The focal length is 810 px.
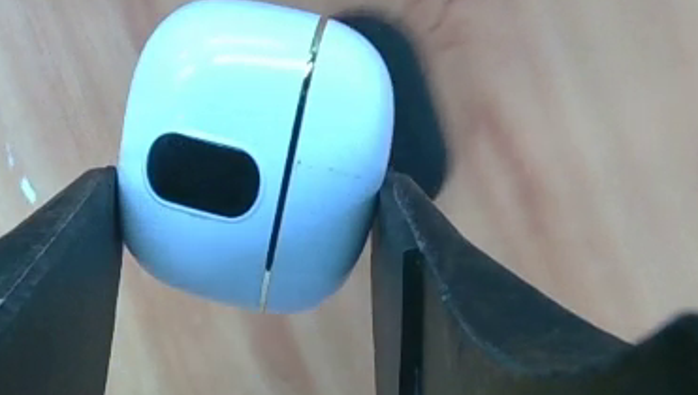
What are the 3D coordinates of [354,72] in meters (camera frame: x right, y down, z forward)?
(0.001, -0.020, 0.125)

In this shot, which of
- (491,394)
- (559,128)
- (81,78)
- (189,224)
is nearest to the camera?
(491,394)

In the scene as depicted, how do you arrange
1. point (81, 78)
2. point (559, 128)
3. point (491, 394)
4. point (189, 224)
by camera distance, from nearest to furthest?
point (491, 394)
point (189, 224)
point (81, 78)
point (559, 128)

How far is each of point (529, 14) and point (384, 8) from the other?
53 millimetres

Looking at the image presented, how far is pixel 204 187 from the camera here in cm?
12.7

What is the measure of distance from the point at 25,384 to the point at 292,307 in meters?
0.06

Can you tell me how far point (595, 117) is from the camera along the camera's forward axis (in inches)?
11.65

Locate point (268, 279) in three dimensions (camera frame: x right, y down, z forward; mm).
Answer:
(-14, 13, 135)

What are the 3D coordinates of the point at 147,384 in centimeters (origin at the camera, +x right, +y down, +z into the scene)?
(-6.4, 5.9, 25.9)

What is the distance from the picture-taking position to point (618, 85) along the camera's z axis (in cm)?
29.8

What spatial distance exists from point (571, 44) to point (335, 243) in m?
0.19

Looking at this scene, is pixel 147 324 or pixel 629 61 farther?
pixel 629 61

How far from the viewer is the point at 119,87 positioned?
25.0 cm

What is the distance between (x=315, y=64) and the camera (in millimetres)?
123

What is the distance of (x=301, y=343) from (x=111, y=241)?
0.15 meters

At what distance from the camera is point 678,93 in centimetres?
30.4

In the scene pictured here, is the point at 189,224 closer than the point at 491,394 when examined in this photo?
No

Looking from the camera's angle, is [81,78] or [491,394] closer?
[491,394]

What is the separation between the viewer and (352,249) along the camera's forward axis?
0.14 m

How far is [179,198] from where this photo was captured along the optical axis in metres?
0.13

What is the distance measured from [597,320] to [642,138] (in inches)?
2.64

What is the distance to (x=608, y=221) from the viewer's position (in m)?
0.30
